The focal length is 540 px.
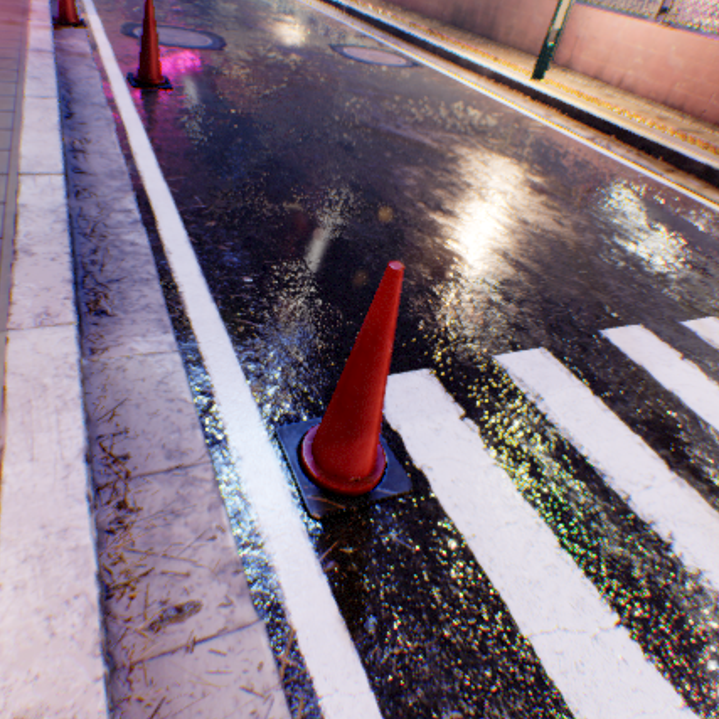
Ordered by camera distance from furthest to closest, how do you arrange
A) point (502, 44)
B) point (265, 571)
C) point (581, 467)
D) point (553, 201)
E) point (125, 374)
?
point (502, 44)
point (553, 201)
point (581, 467)
point (125, 374)
point (265, 571)

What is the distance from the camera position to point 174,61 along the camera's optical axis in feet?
19.3

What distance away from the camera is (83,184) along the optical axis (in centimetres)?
317

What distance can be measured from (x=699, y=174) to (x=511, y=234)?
11.3ft

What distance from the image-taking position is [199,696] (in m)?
1.40

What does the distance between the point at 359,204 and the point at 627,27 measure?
731 centimetres

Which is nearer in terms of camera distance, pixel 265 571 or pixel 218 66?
pixel 265 571

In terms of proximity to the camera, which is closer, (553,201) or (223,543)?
(223,543)

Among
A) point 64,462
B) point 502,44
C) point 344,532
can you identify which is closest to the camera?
point 64,462

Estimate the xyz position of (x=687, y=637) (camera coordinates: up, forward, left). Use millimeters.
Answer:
(-831, 1836, -996)

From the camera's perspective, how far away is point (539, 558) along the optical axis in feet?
6.32

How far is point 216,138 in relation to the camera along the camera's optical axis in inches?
167

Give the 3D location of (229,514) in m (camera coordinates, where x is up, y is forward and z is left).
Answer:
(-0.49, 1.78, 0.42)

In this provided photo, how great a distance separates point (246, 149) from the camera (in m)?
4.19

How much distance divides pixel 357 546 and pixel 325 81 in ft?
20.4

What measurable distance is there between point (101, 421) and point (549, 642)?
1.59 metres

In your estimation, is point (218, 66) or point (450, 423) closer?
point (450, 423)

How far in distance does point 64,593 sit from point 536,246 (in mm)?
3452

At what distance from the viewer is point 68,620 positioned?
127cm

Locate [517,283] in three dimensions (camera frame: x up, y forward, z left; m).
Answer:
(0.48, 3.35, -0.97)

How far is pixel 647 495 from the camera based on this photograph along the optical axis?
7.36 ft

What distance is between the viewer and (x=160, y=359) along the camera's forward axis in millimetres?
2207

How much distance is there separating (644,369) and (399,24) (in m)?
10.5
